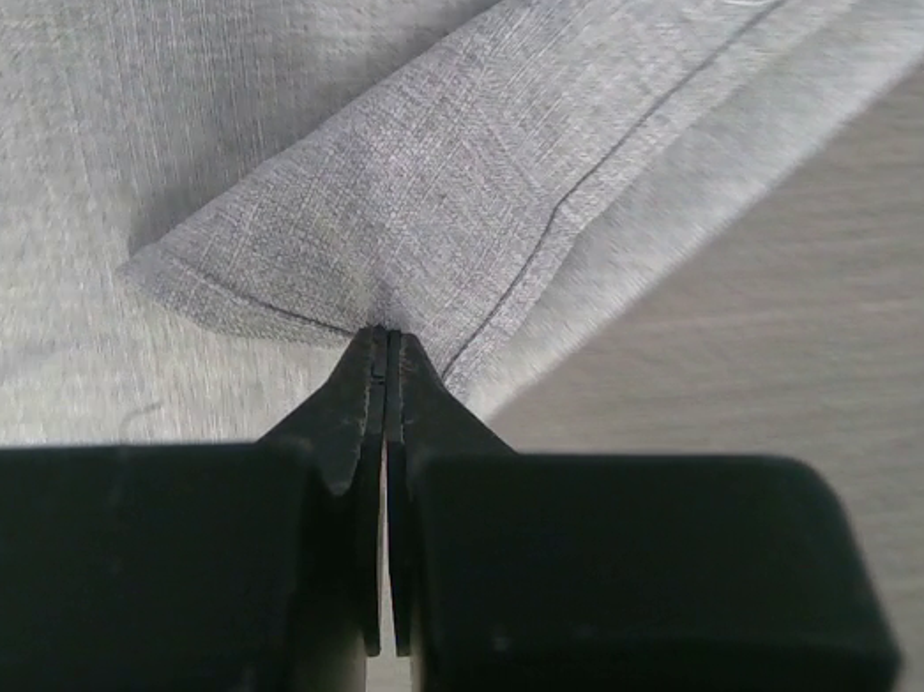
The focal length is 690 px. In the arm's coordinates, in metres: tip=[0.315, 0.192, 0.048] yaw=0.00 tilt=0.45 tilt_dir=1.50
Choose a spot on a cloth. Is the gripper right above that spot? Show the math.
Cloth: at (87, 34)
Going straight down, the gripper lands at: (387, 309)
Error right in the image ≈ -0.065 m
Error up in the image ≈ 0.062 m
Image right, in the arm's axes = (cos(yaw), sin(yaw)) = (cos(0.00), sin(0.00)) = (1.000, 0.000)
Image up, in the arm's axes = (-sin(yaw), cos(yaw)) = (0.000, 1.000)
Move = error right · image right + error up · image up = -0.065 · (1.000, 0.000) + 0.062 · (0.000, 1.000) = (-0.065, 0.062) m
Goal = tip + move = (0.315, 0.192) + (-0.065, 0.062) = (0.250, 0.254) m
Distance to move = √((-0.065)² + 0.062²) = 0.090 m
Lined up (within 0.02 m)? 0.090 ≥ 0.02, so no
